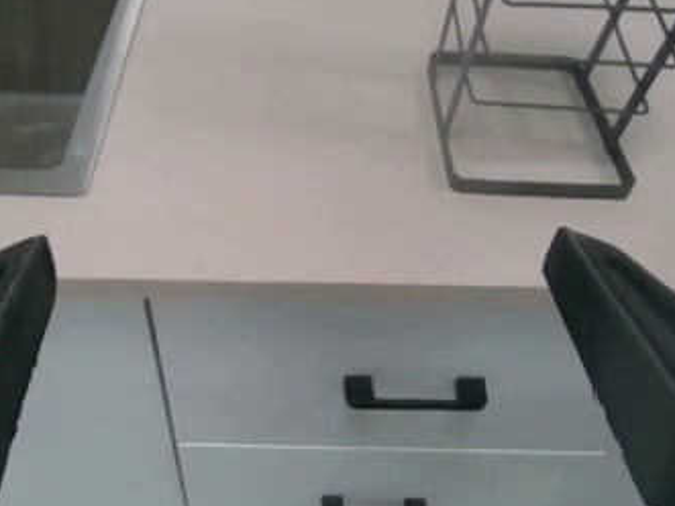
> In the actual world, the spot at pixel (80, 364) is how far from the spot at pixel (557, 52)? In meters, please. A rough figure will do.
0.49 m
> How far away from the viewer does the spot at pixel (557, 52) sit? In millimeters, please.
629 mm
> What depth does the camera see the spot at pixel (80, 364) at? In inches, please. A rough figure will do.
18 in
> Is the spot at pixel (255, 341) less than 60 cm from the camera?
Yes
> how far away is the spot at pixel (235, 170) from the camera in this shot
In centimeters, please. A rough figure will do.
46 cm
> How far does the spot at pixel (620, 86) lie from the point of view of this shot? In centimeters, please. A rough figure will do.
59 cm
